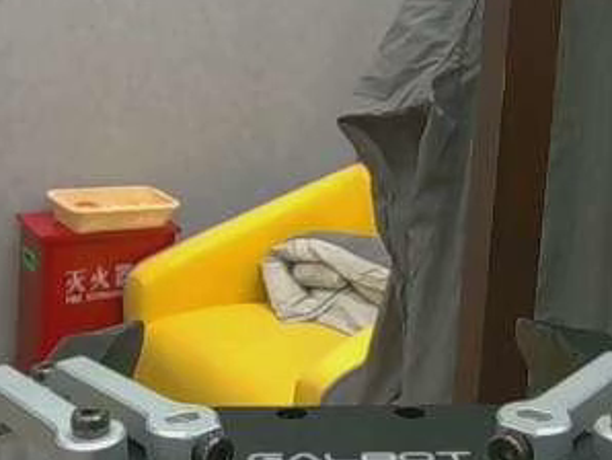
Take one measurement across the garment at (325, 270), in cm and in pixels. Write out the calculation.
Real size ≈ 20.3 cm
Opposite edges: (318, 321), (330, 236)
Apparent size = √((330 − 318)² + (321 − 236)²) = 86 px
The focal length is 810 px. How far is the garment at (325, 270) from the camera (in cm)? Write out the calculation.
Distance from the camera = focal length × real size ÷ apparent size = 810 × 20.3 ÷ 86 = 191.2 cm
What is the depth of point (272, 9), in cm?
231.1
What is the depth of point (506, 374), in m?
0.442
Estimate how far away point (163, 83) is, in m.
2.161
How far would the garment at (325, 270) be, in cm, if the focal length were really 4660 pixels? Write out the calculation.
Distance from the camera = focal length × real size ÷ apparent size = 4660 × 20.3 ÷ 86 = 1100.0 cm
